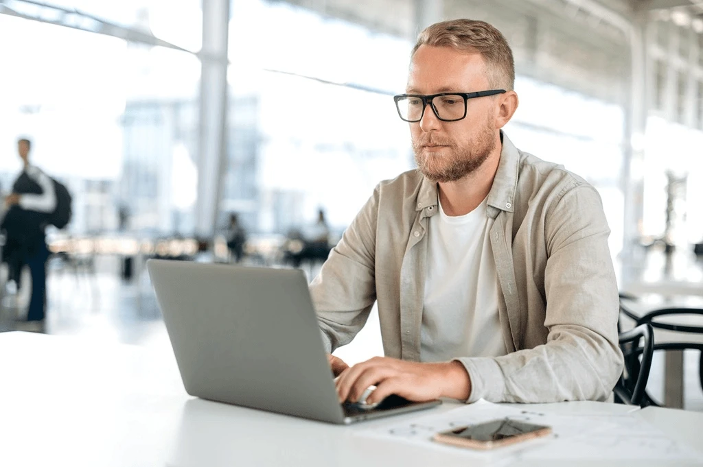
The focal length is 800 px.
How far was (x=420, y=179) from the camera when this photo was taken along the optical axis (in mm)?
1785

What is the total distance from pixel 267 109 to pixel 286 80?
0.47 meters

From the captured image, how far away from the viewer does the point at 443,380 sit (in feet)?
3.81

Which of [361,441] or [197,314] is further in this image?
[197,314]

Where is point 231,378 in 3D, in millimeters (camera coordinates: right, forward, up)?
(-172, 1142, -208)

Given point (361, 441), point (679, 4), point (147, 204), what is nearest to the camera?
point (361, 441)

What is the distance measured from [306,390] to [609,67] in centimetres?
1765

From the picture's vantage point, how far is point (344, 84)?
11.3m

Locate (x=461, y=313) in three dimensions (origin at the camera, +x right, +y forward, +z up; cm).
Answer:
(23, 164, -16)

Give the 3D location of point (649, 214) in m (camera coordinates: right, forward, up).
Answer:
(7.04, 18.91, 0.44)

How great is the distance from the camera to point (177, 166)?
32.1ft

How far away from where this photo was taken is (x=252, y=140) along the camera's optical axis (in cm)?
1050

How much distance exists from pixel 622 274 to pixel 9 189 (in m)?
9.91

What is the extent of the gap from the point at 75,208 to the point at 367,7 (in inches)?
208

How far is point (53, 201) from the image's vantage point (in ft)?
22.1

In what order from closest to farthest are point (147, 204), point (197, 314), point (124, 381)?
1. point (197, 314)
2. point (124, 381)
3. point (147, 204)

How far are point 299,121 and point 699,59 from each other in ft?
39.3

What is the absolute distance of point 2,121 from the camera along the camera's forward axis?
738cm

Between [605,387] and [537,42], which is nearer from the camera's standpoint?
[605,387]

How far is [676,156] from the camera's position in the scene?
740 inches

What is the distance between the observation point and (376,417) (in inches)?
41.7

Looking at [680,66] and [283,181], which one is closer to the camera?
[283,181]

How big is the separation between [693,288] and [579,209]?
310 cm
